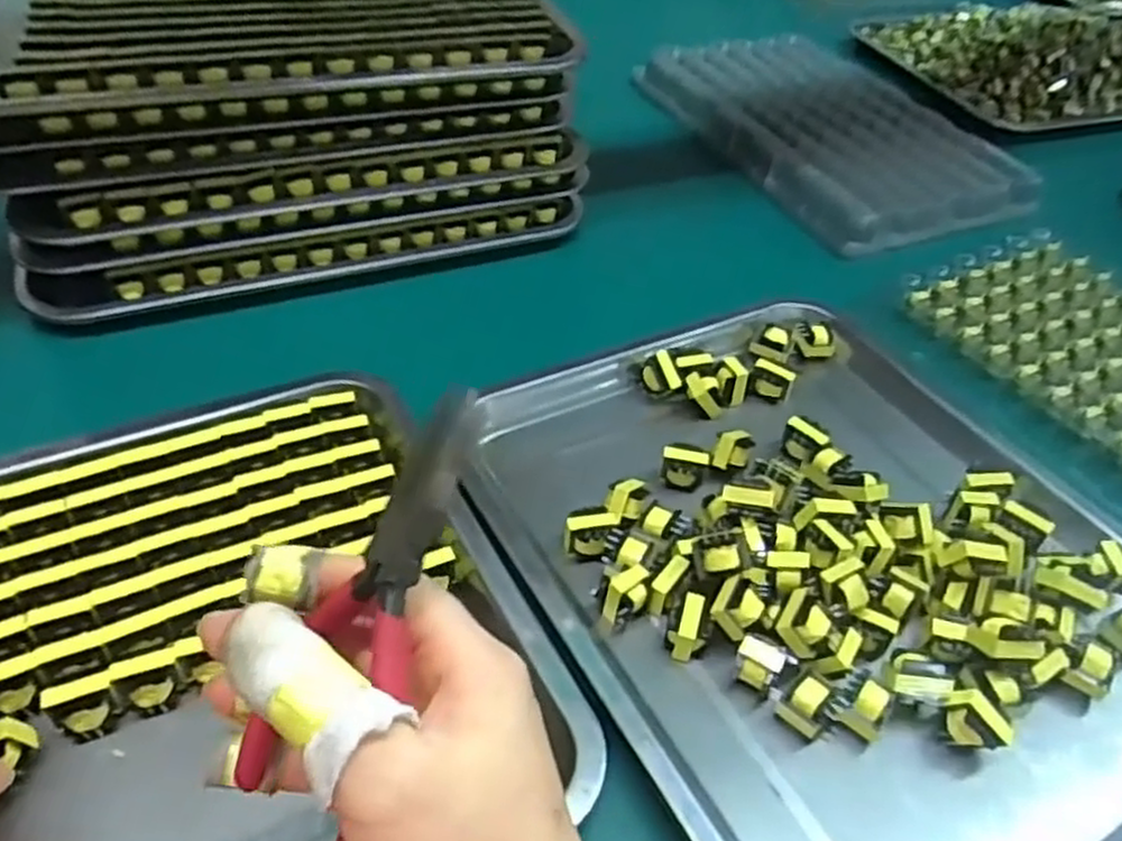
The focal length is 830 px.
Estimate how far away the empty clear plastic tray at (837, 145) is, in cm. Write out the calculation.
Opposite edges: (634, 72), (1038, 199)
True size ≈ 40.0 cm
Size in the image = sqrt((1038 - 634)^2 + (199 - 72)^2) = 423 px
Depth = focal length * true size / size in the image = 830 * 40.0 / 423 = 78.5 cm
